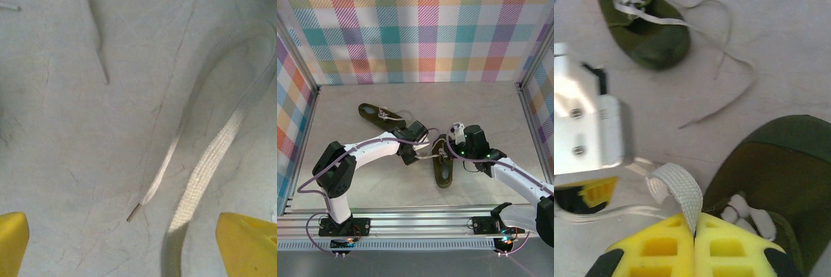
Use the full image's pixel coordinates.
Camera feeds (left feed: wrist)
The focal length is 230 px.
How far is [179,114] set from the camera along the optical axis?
0.131m

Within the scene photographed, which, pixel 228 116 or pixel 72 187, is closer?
pixel 228 116

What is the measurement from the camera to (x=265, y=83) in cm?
11.5

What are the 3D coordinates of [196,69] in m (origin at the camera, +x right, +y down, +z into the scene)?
(0.030, -0.036, 0.122)

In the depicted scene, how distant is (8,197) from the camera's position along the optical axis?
19.2cm

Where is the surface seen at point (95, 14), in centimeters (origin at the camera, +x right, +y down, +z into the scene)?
(-2.5, -7.3, 13.1)

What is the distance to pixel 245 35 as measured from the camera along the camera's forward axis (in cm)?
11.2

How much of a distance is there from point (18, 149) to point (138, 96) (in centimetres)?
10.9

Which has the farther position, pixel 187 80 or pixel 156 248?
pixel 156 248

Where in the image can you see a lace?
(210, 161)

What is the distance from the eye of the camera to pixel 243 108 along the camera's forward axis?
120 mm

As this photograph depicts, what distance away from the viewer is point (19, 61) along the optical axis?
0.154m

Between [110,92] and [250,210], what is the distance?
10.6 cm

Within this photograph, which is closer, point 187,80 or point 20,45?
point 187,80

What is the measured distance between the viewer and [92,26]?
0.133m

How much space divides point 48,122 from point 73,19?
2.78 inches

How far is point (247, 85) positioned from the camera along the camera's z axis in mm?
117

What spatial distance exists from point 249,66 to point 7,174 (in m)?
0.193
